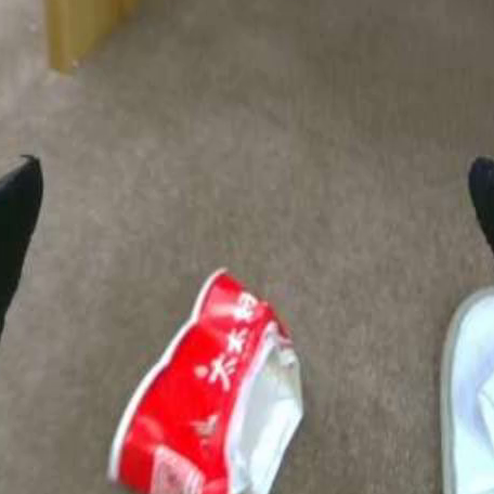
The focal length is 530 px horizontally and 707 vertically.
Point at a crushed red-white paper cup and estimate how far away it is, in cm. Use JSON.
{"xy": [213, 415], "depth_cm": 36.0}
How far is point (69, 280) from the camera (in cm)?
45.7
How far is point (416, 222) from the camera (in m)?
0.539
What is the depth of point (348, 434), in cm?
39.8
